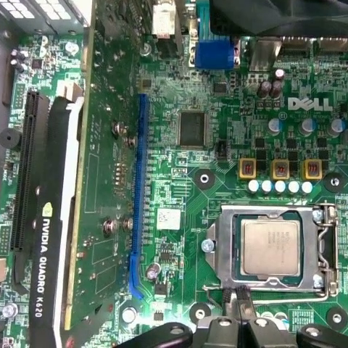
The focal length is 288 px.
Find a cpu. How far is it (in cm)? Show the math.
Location: (270, 249)
Edges: (241, 248), (299, 248)
Size in the image = 299 − 241 = 58 px
Actual size ≈ 3.1 cm
Distance = focal length × actual size ÷ size in the image = 288 × 3.1 ÷ 58 = 15.4 cm
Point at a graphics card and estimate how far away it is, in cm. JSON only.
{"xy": [51, 217], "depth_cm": 9.4}
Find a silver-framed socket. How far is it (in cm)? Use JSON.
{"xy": [225, 225], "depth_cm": 16.0}
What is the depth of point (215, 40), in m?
0.15
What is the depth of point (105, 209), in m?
0.11
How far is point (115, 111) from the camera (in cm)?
12.2
